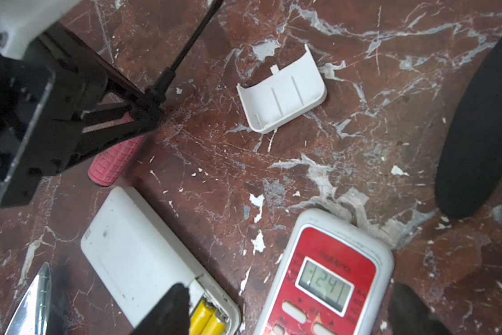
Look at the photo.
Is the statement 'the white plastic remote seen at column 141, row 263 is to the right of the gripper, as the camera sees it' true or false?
False.

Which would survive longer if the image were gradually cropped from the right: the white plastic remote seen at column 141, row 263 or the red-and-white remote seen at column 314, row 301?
The white plastic remote.

